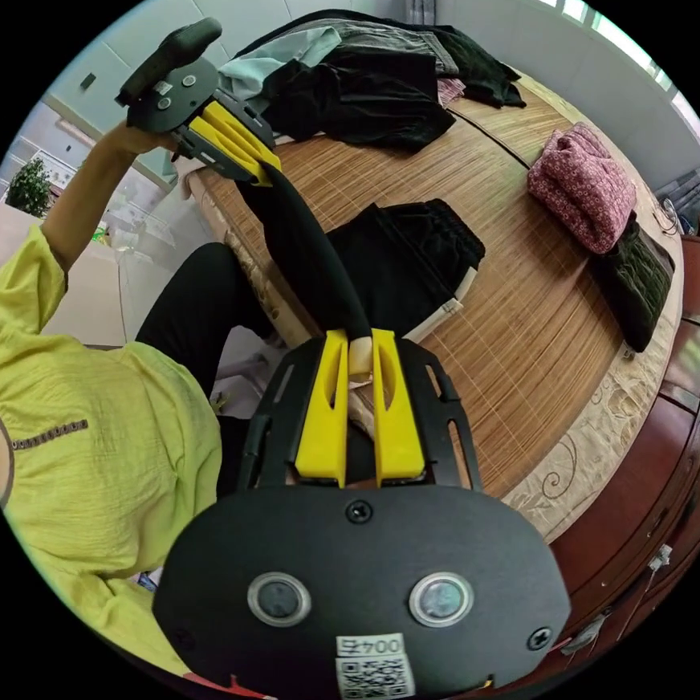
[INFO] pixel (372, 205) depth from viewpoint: 36.4 centimetres
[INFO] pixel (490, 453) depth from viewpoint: 35.4 centimetres
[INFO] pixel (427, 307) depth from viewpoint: 35.5 centimetres
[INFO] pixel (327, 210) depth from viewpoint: 42.2 centimetres
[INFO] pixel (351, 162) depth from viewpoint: 42.1 centimetres
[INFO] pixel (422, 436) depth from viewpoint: 6.8 centimetres
